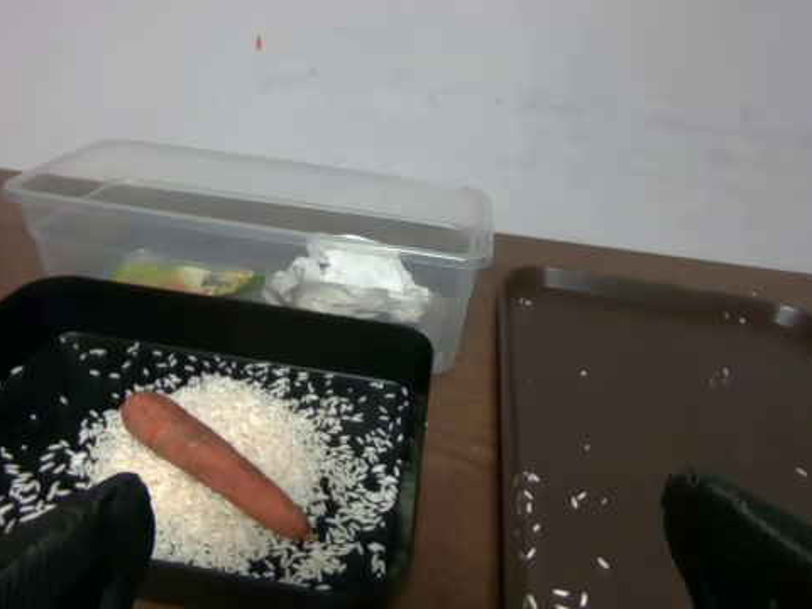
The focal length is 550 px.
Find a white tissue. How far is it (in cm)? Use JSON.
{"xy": [339, 281], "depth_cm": 35.1}
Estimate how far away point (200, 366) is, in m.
0.37
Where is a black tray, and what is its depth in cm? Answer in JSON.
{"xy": [65, 315], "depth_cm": 37.6}
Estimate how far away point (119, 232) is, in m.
0.35
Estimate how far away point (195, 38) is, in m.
0.55
